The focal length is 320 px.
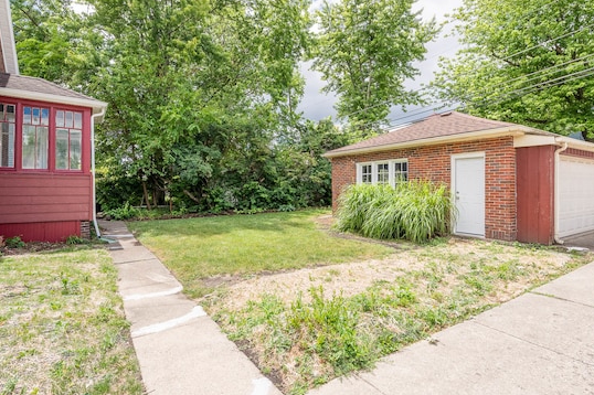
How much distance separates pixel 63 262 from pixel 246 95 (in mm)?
14138

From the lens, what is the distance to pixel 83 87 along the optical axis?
12923 mm

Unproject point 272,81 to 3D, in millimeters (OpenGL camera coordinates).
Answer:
(-1329, 6361, -17783)

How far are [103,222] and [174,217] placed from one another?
2505mm

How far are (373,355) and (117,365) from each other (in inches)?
79.6

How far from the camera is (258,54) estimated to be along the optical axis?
1778 centimetres

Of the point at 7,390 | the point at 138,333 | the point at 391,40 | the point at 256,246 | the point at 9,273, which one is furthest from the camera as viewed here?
the point at 391,40

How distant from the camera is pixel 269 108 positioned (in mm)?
16900

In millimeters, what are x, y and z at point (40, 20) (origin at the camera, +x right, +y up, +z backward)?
(-12345, 8515, -16179)

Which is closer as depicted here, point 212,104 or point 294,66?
point 212,104

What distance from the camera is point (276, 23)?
58.4 ft

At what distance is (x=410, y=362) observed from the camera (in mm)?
2464

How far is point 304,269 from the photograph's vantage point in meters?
5.14

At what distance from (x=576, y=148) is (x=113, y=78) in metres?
14.7

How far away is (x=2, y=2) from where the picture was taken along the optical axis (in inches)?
371

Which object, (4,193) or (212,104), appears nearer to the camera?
(4,193)

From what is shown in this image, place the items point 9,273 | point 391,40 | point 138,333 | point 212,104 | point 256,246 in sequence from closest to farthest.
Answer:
point 138,333 < point 9,273 < point 256,246 < point 212,104 < point 391,40

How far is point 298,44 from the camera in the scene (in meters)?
19.1

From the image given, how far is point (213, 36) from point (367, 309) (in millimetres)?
19057

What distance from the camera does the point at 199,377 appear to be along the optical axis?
2.33 metres

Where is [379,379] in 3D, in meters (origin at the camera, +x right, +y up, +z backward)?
(0.60, -1.32, -2.25)

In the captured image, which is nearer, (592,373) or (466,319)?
(592,373)

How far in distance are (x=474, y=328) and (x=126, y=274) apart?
4950 millimetres
